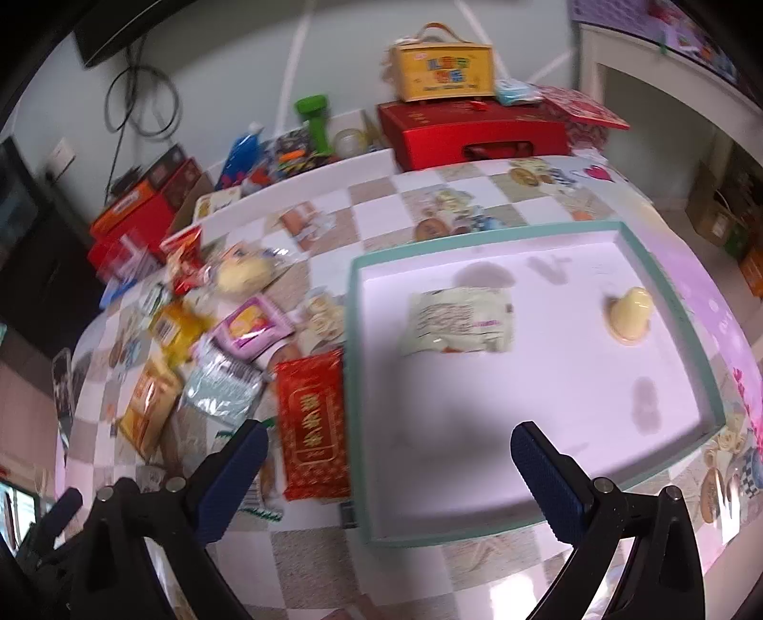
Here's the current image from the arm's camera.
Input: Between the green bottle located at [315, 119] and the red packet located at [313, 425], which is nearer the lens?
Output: The red packet, I think.
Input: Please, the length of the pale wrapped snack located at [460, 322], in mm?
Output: Best guess, 85 mm.
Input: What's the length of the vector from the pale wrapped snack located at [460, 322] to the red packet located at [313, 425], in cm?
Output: 13.3 cm or so.
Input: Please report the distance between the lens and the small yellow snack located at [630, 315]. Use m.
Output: 0.174 m or so.
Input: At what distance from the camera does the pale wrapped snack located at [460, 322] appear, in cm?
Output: I'd estimate 21.3 cm.
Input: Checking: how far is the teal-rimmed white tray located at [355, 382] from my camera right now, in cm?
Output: 20.8 cm or so.
